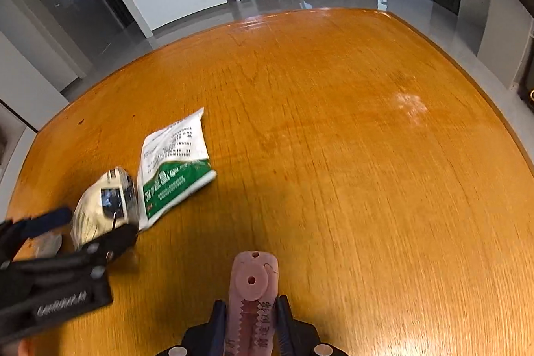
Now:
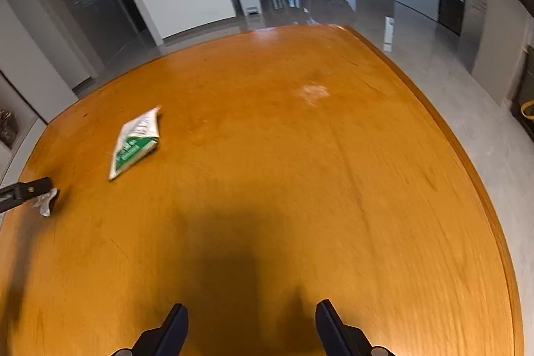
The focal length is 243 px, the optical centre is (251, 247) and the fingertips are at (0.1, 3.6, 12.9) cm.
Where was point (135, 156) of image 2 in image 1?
[179, 194]
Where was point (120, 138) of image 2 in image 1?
[146, 159]
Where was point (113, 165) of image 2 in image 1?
[143, 205]
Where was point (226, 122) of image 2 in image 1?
[319, 142]
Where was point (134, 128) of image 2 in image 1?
[171, 147]
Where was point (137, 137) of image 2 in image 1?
[179, 162]
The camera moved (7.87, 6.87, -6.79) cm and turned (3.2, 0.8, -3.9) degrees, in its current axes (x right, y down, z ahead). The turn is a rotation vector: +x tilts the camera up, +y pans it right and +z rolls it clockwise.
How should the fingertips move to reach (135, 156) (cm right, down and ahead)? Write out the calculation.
Same point in image 1: (179, 194)
Lens distortion: too large to triangulate
Estimated depth ≈ 23.0 cm
Right of the camera ≈ -12.7 cm
Down from the camera ≈ -10.0 cm
Offset = (right, down, depth) − fingertips = (-12.7, -10.0, 23.0) − (0.1, 3.6, 12.9) = (-12.8, -13.6, 10.1) cm
Between the fingers? no
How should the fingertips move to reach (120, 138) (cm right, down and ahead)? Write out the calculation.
Same point in image 1: (146, 159)
Lens distortion: too large to triangulate
Estimated depth ≈ 25.0 cm
Right of the camera ≈ -16.4 cm
Down from the camera ≈ -13.8 cm
Offset = (right, down, depth) − fingertips = (-16.4, -13.8, 25.0) − (0.1, 3.6, 12.9) = (-16.5, -17.4, 12.1) cm
Between the fingers? no
